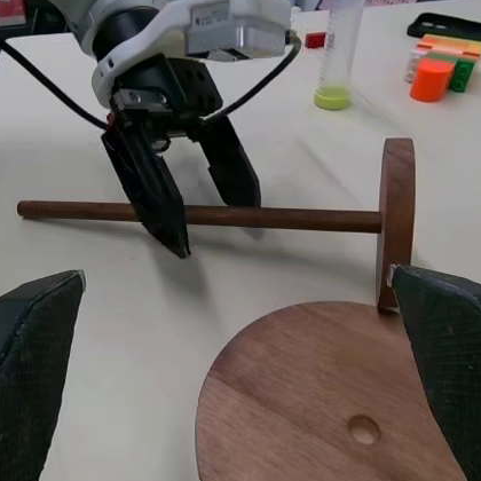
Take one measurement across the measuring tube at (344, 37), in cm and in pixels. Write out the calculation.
Physical span ≈ 2.8 cm
Edge pixels: (327, 35), (356, 39)
Span in pixels = √((356 - 327)² + (39 - 35)²) = 29 px
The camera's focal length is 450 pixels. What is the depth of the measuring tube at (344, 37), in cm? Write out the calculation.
Depth = focal length · physical span / span in pixels = 450 · 2.8 / 29 = 43.4 cm
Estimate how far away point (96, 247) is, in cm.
29.6
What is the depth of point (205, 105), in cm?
27.2
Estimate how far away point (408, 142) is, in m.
0.224
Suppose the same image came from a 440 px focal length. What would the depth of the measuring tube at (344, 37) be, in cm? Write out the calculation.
Depth = focal length · physical span / span in pixels = 440 · 2.8 / 29 = 42.5 cm
